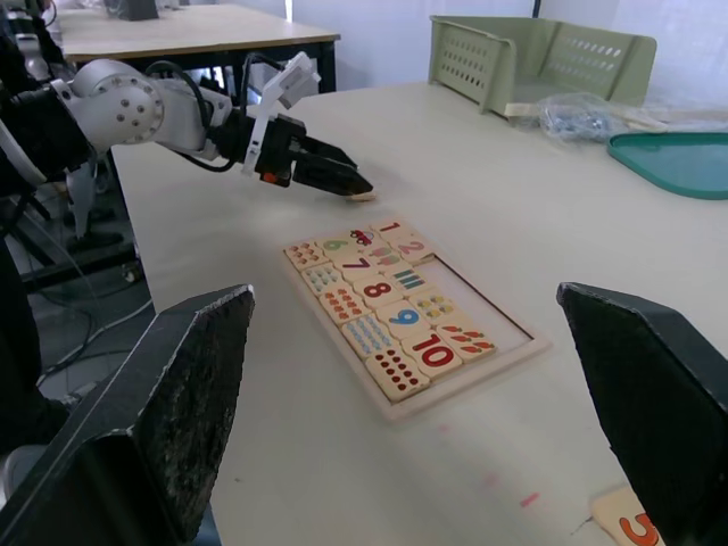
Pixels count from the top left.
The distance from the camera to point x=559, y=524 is 20 centimeters.
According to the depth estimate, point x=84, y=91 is 33 centimeters from the camera.
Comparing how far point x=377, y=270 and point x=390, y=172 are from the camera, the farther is point x=390, y=172.
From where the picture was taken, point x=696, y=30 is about 69 centimeters away.
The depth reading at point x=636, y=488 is 7 centimeters.
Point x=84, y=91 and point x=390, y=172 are 31 centimeters apart.
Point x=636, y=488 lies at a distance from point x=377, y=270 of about 29 centimeters.
